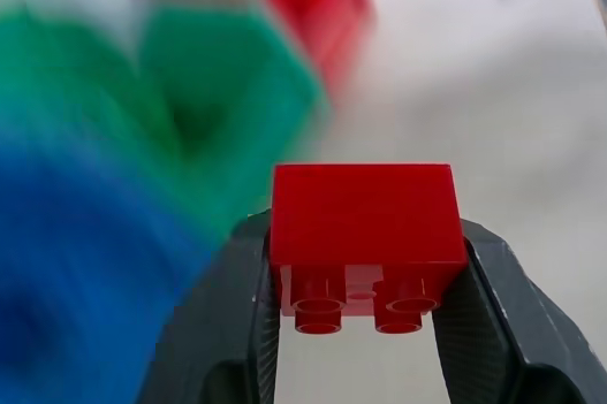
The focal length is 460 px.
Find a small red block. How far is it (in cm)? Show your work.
Position in the image: (369, 242)
Opposite edges: (271, 249), (464, 249)
Size in pixels = 464 - 271 = 193 px
True size: about 3.2 cm
Depth = focal length * true size / size in pixels = 460 * 3.2 / 193 = 7.6 cm
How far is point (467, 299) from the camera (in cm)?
7.4
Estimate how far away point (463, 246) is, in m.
0.076
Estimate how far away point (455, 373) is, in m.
0.078
